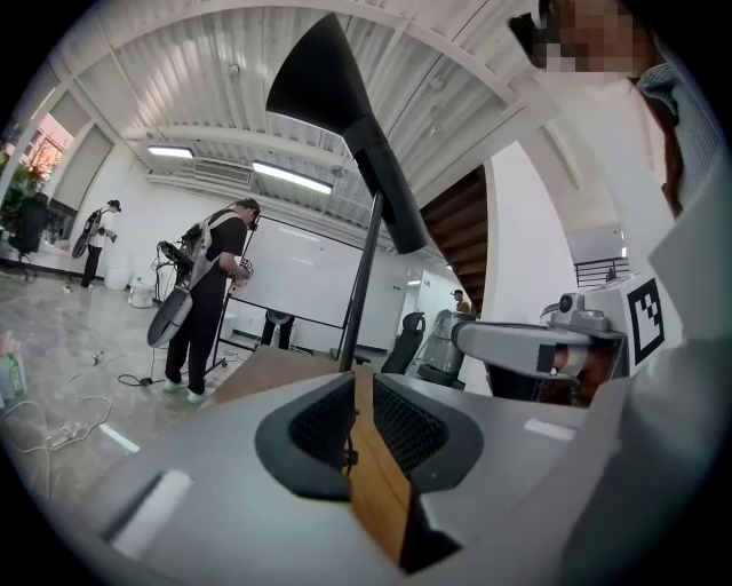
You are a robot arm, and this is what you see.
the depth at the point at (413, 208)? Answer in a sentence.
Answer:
From the lens, the point at (413, 208) is about 18.3cm away.
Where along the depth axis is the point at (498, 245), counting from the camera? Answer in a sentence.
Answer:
From the lens, the point at (498, 245) is about 107.2cm away.
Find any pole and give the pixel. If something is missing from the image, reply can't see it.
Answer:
(359, 285)
